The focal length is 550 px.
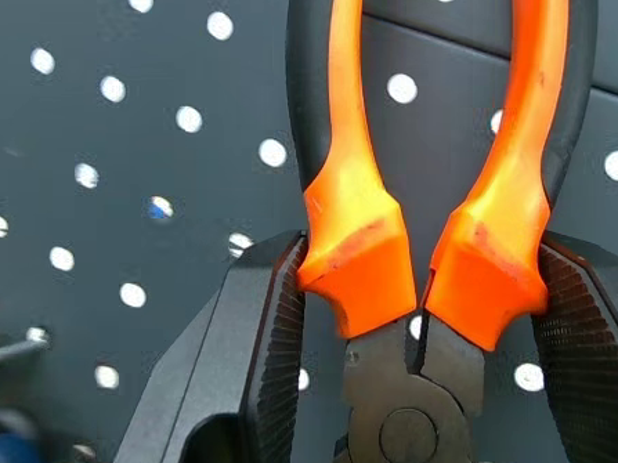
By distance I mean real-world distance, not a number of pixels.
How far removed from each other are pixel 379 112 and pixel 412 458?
0.075 meters

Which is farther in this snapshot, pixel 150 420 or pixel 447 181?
pixel 447 181

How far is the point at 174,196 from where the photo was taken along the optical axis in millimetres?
140

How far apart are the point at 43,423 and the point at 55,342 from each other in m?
0.023

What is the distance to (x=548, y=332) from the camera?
87mm

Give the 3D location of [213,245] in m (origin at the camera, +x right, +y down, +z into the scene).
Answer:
(-0.023, 0.003, 0.138)

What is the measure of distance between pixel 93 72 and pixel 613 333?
0.442 ft

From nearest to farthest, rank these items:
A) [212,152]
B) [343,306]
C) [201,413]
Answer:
1. [201,413]
2. [343,306]
3. [212,152]

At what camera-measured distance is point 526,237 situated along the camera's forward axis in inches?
3.25

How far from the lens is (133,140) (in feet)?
0.467

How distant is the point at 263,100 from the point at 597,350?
9.3 centimetres

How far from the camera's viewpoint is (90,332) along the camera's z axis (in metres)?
0.149

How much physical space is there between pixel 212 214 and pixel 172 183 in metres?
0.013

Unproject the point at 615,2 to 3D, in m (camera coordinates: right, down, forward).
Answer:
(0.068, -0.051, 0.111)

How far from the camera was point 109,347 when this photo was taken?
14.8cm

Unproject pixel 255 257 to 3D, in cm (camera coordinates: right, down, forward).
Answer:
(-0.8, 0.4, 8.7)

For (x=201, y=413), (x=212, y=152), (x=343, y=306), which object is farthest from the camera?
(x=212, y=152)

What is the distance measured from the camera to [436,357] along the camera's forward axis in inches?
3.39

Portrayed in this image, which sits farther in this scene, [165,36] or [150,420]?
[165,36]

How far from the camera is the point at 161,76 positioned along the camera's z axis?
0.139m

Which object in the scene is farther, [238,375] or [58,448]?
[58,448]

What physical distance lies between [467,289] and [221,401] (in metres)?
0.042

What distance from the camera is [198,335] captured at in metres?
0.072
